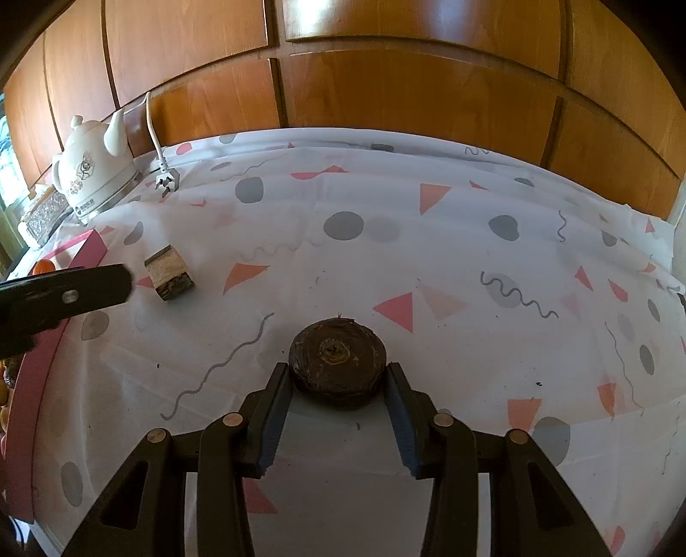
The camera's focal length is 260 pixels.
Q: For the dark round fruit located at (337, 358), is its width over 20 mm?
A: Yes
